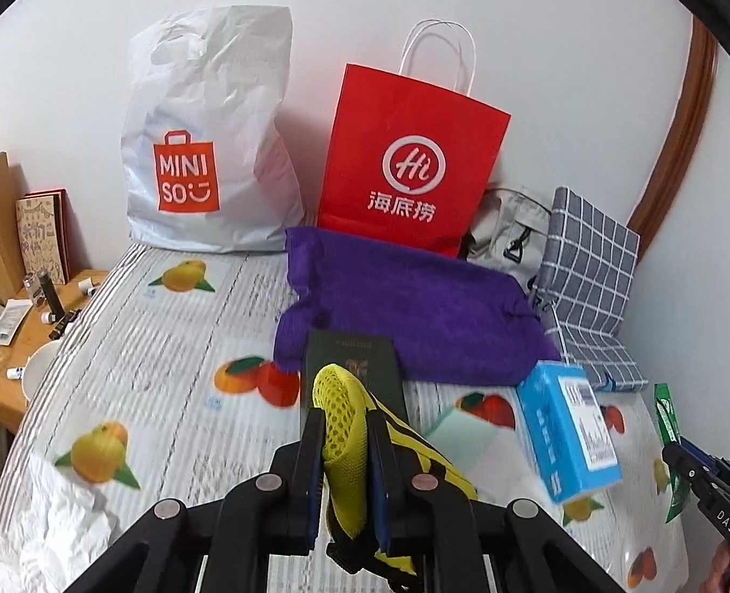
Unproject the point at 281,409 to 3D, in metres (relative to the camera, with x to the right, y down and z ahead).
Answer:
(-0.075, 0.102, 0.280)

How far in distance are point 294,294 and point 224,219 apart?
0.129 m

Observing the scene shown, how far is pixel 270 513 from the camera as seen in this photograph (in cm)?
6.0

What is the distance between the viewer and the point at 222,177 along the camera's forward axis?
12.85 inches

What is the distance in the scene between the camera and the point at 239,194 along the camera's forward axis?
0.348 m

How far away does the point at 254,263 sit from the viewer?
1.394ft

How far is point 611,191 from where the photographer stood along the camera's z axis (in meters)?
0.566

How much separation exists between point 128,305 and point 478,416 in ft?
1.386

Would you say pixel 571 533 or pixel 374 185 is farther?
pixel 374 185

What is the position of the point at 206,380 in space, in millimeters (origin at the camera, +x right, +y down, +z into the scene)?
(-150, 77, 280)

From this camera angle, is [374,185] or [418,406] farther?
[374,185]

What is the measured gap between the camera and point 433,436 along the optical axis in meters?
0.285

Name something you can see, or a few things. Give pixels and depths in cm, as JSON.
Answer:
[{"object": "yellow pouch", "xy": [342, 433], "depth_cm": 9.6}, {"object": "purple towel", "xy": [418, 310], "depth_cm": 43.2}]

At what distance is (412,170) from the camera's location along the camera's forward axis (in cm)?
42.5

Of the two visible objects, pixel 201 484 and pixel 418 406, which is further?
pixel 418 406

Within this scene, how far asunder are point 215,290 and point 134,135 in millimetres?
231

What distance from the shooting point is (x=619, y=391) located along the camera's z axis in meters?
0.425

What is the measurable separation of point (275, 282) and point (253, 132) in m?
0.190
